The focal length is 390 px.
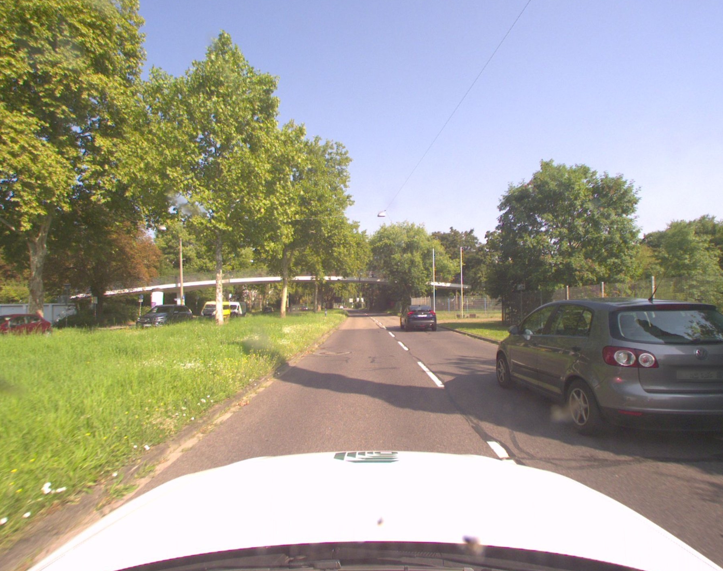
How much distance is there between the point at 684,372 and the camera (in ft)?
11.4

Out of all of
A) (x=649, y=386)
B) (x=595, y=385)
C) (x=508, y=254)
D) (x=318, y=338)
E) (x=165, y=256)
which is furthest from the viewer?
(x=165, y=256)

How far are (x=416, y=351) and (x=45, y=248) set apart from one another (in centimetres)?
2571

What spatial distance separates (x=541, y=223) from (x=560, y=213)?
3.49ft

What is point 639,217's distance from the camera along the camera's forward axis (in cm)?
1763

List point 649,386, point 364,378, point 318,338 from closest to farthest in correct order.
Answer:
1. point 649,386
2. point 364,378
3. point 318,338

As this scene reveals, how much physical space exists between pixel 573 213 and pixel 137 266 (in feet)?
132

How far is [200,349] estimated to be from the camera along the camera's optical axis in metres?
8.93

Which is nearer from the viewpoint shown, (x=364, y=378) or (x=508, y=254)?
(x=364, y=378)

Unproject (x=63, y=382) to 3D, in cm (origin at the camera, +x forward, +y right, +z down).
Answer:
(472, -362, 117)

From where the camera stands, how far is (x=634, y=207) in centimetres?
1856

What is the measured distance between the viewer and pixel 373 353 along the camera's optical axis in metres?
12.3

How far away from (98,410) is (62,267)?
143ft

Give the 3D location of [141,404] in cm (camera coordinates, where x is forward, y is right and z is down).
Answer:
(451, -257, 137)

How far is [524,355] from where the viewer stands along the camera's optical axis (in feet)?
20.0

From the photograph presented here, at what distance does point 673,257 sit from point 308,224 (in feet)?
115

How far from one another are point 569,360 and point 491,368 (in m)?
4.44

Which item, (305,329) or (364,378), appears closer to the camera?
(364,378)

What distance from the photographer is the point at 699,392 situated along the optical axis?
3.41 m

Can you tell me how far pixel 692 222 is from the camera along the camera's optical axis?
3779cm

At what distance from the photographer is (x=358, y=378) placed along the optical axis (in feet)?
26.3

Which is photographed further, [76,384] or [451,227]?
[451,227]

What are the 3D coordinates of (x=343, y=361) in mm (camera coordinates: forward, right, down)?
(10599, -475, 2053)
